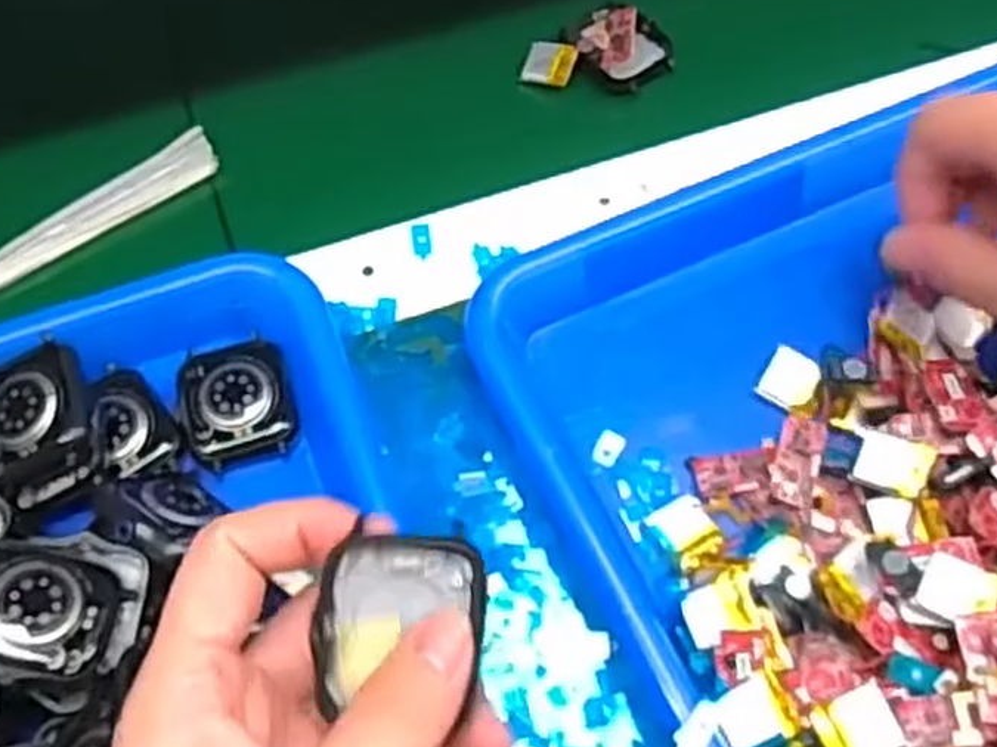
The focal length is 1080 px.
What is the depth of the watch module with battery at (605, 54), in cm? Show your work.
Edges: (524, 59), (673, 58)
Actual size ~ 6.5 cm
Size in the image = sqrt((673 - 524)**2 + (59 - 58)**2) = 149 px
Distance = focal length * actual size / size in the image = 1080 * 6.5 / 149 = 47.1 cm
